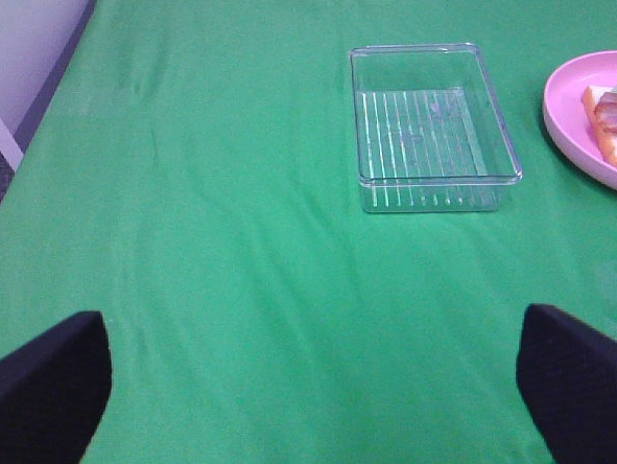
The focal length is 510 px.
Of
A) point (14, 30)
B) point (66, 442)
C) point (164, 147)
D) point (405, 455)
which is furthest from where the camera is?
point (14, 30)

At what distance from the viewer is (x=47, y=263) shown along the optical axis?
0.44 meters

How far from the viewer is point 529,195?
1.531ft

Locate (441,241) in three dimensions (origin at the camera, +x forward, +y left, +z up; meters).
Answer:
(0.439, -0.113, -0.008)

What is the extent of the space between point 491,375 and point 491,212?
0.494 ft

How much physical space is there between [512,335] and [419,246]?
10.0cm

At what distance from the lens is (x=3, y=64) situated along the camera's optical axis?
1.910 ft

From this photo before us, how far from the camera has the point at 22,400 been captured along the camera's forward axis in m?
0.09

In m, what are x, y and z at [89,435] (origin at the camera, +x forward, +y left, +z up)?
(0.113, 0.047, -0.043)

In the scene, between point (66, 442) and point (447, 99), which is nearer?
point (66, 442)

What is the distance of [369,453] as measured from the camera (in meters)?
0.34

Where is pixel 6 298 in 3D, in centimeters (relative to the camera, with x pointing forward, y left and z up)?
(41.8, 23.9, -5.2)

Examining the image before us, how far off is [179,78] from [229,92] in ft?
0.21

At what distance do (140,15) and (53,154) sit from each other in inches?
10.24

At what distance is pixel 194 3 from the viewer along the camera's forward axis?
68.5 centimetres

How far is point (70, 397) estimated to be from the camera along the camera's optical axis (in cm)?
10.5

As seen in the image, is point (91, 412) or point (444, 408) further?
point (444, 408)

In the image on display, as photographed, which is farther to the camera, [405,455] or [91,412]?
[405,455]

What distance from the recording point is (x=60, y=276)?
16.89 inches

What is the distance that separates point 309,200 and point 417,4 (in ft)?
1.19

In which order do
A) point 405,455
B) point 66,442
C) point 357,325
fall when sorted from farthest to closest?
point 357,325 → point 405,455 → point 66,442

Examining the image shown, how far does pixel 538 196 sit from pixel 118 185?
0.39 m

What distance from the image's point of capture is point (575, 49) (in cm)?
59.8
